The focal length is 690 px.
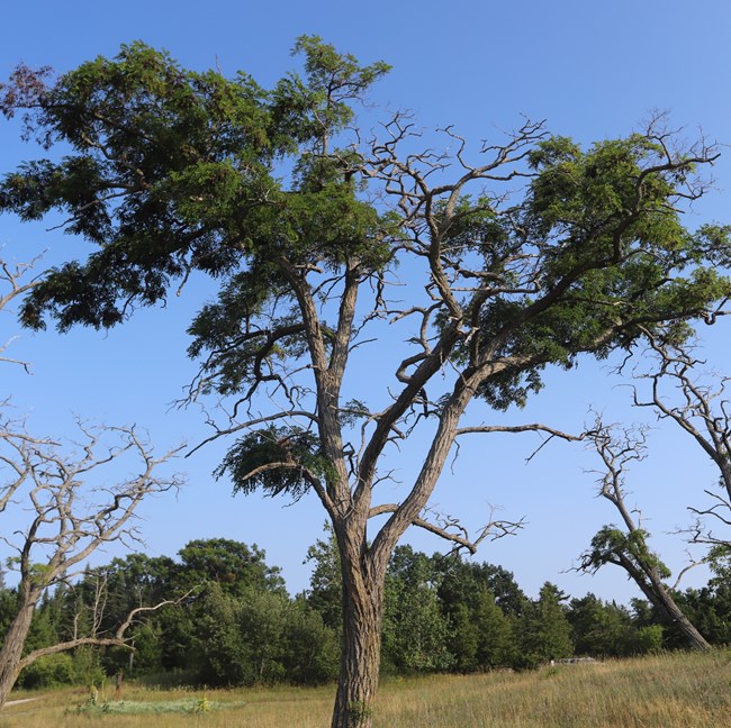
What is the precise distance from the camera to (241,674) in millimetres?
36125

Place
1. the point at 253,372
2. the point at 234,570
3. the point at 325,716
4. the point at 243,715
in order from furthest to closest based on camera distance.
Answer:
the point at 234,570
the point at 243,715
the point at 325,716
the point at 253,372

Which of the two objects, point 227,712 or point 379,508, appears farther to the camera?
point 227,712

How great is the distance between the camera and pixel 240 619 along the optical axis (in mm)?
37562

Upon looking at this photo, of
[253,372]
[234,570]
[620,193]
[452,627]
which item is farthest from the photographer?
[234,570]

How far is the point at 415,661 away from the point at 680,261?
1083 inches

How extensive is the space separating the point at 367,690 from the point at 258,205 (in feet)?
21.4

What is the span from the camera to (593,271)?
11.0 metres

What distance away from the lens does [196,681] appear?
38.7m

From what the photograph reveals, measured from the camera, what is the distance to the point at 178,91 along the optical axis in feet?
30.9

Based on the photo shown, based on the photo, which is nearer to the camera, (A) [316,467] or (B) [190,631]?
(A) [316,467]

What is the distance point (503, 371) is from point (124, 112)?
23.9 feet

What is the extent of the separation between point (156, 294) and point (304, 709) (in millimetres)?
14661

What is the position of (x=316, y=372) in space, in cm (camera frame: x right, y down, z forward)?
(-79, 14, 1122)

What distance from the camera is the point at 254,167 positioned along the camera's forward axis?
9.30 metres

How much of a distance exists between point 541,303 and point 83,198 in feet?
23.8

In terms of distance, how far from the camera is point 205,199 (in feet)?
29.3

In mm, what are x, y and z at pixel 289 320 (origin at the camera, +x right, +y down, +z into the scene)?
(-1364, -778, 12469)

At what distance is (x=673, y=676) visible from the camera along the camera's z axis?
13.8 meters

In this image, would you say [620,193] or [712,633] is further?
[712,633]

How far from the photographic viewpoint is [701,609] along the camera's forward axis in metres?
33.1

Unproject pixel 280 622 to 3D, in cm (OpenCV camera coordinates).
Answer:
(-448, 1368, 3662)

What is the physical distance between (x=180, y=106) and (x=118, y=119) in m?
1.30
